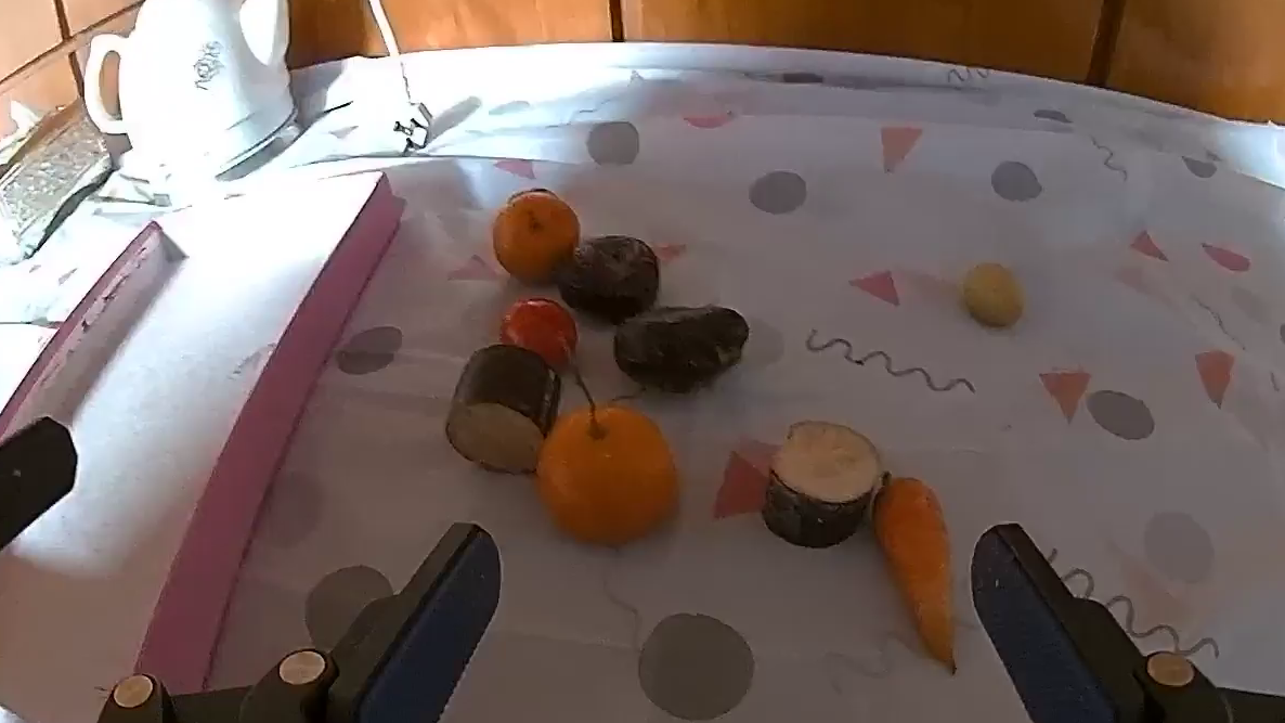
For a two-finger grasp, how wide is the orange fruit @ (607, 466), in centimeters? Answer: 4.1 cm or so.
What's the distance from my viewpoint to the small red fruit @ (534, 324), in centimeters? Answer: About 24.1 cm.
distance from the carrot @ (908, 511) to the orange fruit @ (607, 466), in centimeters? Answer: Looks like 8.9 cm.
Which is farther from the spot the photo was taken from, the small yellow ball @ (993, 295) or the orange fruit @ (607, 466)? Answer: I think the small yellow ball.
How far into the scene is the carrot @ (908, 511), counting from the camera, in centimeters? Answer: It's roughly 18.9 cm from the lens.
